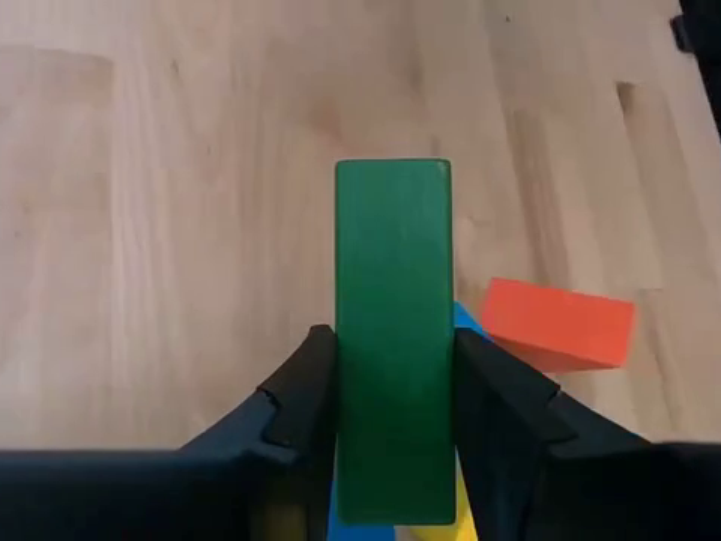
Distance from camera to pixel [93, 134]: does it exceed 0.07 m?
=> Yep.
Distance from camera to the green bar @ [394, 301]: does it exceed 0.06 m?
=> Yep.
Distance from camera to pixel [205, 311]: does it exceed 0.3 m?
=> Nope.
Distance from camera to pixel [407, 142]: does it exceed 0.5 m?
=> Nope.
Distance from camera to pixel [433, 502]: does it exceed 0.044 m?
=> Yep.
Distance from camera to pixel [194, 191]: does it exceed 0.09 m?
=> Yep.
